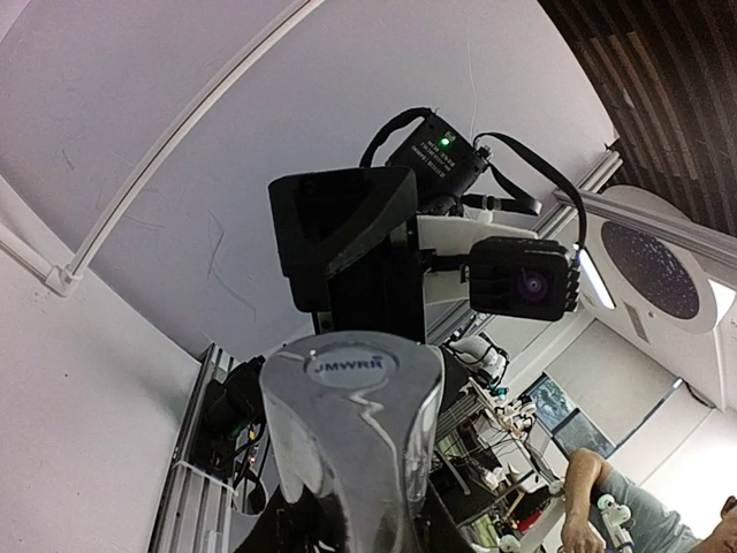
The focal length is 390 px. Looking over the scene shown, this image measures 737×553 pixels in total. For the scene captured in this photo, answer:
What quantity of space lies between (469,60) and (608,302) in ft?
13.679

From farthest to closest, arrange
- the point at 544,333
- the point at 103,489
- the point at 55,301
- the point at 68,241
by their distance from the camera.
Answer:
the point at 544,333, the point at 68,241, the point at 55,301, the point at 103,489

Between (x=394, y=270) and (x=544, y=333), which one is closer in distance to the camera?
(x=394, y=270)

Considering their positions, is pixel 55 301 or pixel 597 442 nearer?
pixel 55 301

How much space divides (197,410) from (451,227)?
0.533m

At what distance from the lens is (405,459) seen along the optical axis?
0.064m

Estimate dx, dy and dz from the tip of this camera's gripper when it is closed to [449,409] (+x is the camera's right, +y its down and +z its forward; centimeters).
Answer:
(72.3, 105.9, 283.5)

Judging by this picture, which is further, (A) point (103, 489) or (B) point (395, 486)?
(A) point (103, 489)

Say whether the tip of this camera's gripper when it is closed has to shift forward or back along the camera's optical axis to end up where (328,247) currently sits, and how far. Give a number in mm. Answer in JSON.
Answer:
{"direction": "forward", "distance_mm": 31}

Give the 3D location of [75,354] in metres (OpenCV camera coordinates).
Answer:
(-0.397, 0.119, 0.443)

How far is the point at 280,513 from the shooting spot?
69 mm

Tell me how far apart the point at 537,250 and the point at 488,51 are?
59.5 cm

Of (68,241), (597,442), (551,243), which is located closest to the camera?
(551,243)

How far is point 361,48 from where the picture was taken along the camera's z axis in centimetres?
58.2

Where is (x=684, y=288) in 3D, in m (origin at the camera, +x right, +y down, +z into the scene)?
(2.398, 0.140, 2.195)

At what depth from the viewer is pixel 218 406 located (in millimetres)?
546

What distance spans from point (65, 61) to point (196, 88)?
0.911 feet

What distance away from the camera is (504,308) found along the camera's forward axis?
0.187 meters

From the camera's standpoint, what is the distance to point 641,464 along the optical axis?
325.9cm

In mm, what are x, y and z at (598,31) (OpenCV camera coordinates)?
(1283, -1273, 1562)

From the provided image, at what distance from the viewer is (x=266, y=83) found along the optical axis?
0.583 metres

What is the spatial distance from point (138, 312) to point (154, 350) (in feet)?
0.332

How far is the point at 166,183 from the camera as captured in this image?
606 mm

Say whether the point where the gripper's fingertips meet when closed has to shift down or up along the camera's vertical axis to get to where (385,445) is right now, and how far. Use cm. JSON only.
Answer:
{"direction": "up", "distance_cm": 2.1}

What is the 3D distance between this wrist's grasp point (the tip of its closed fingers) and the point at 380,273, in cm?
11.1

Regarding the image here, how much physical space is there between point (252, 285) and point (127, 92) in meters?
0.415

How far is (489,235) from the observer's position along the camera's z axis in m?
0.199
